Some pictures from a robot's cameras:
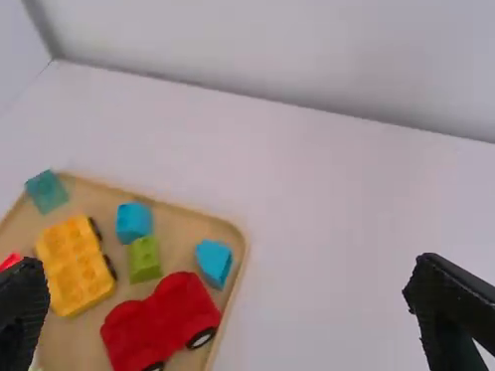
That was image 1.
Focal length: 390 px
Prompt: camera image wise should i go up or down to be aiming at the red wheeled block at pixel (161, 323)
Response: down

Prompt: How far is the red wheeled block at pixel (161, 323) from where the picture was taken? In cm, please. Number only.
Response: 33

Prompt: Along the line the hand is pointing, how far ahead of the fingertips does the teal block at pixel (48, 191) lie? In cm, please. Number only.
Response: 29

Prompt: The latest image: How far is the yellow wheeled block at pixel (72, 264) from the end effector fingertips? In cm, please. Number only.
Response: 32

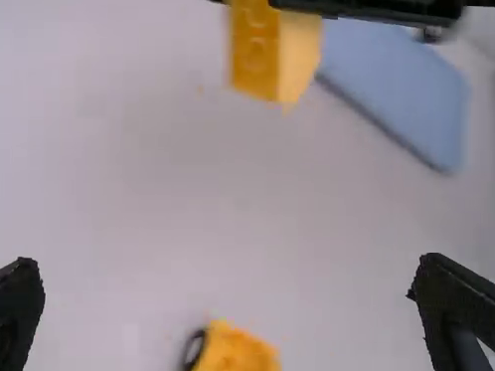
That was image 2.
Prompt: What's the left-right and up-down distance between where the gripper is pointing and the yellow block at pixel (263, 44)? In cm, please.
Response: right 1 and up 4

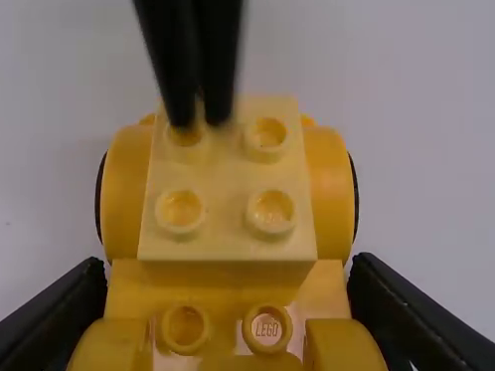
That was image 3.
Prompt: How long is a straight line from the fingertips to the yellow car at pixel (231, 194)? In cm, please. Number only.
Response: 3

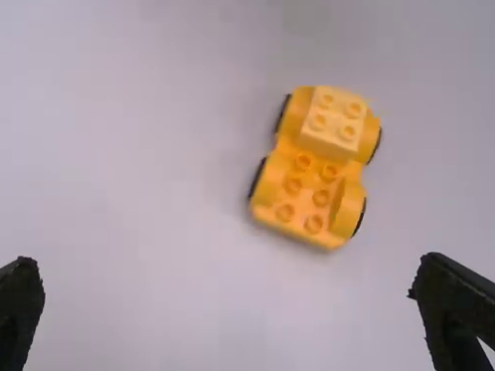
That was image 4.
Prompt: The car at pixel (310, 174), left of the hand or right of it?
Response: right

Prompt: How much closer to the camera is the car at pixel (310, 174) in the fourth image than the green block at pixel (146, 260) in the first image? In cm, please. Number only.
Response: 15

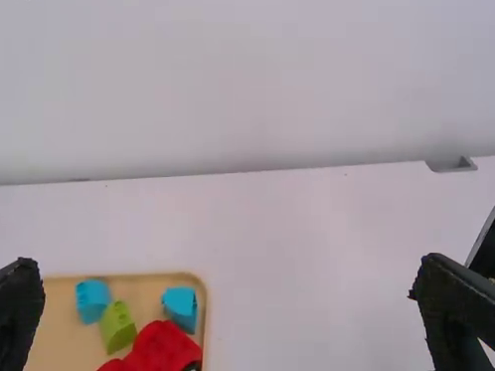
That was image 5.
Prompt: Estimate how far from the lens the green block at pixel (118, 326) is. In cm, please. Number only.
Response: 36

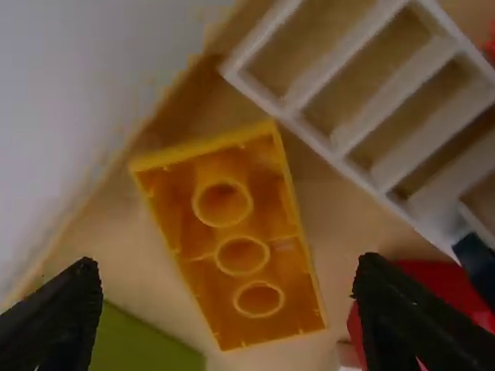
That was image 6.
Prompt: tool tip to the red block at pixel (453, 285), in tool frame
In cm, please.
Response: right 7, down 3 and forward 2

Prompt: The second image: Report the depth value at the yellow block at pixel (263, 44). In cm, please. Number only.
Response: 14

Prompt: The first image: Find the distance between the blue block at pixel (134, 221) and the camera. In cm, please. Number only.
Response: 39

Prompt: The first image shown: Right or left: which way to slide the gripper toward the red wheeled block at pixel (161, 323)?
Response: left

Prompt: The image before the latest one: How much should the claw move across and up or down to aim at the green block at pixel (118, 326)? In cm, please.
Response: left 10 and down 25

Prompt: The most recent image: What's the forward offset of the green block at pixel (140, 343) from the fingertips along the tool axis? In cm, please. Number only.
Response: 2

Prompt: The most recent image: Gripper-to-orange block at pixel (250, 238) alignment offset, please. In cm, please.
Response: right 1 and up 1

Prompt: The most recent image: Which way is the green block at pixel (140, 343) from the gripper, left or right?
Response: left

